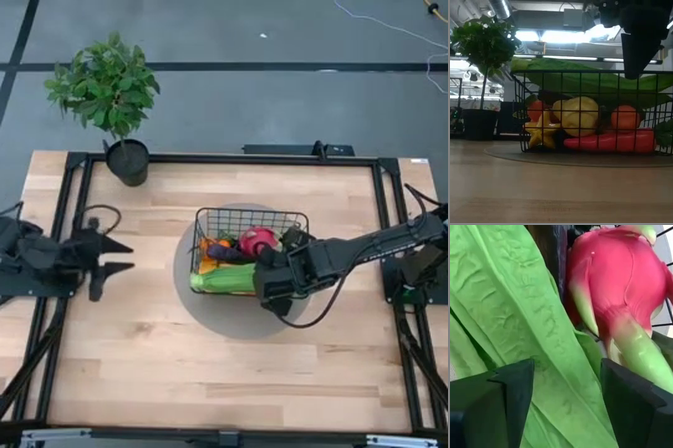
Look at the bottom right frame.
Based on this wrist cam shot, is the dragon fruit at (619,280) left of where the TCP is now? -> No
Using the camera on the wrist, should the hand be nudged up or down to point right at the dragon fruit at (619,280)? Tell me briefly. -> Direction: up.
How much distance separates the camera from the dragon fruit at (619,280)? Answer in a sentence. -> The dragon fruit at (619,280) sits about 15.0 centimeters away.
